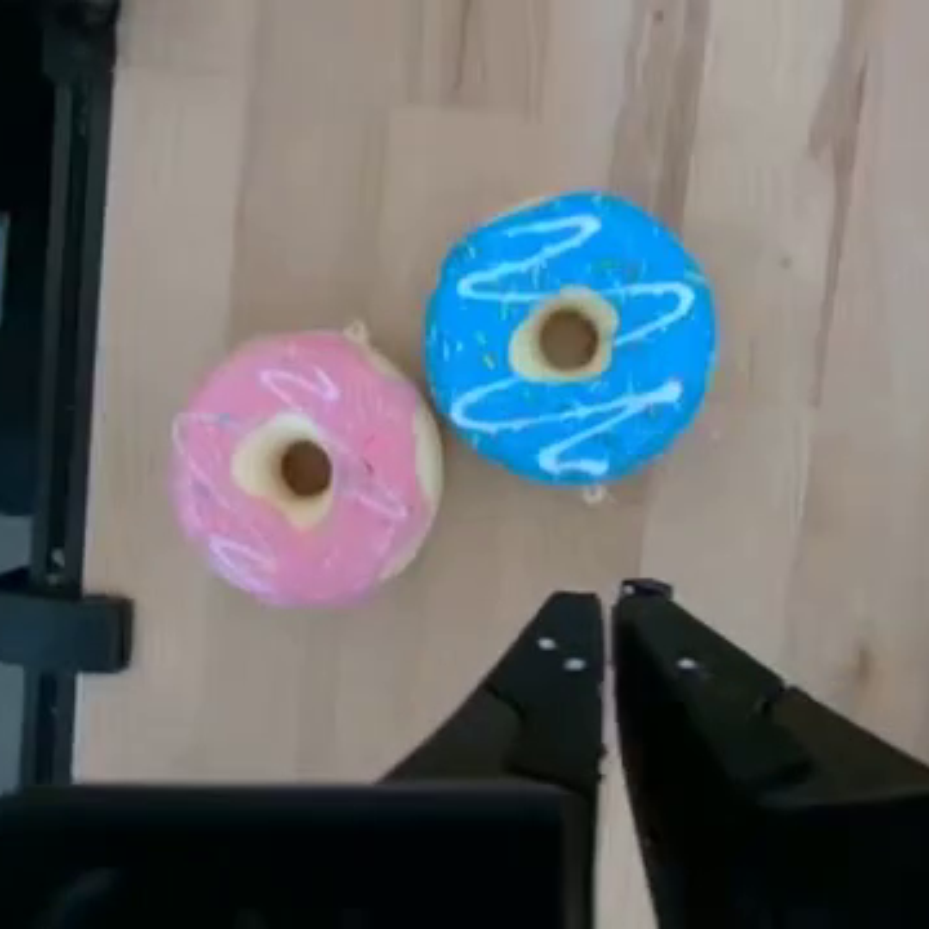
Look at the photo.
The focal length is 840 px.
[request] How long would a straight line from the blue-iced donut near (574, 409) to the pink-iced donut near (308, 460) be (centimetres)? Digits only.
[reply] 8.5
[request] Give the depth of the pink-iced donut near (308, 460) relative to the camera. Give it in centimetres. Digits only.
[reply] 25.7
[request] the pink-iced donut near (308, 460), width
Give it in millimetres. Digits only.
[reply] 78
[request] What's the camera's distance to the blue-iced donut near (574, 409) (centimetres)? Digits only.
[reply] 23.1
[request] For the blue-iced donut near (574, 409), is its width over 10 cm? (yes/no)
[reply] No.
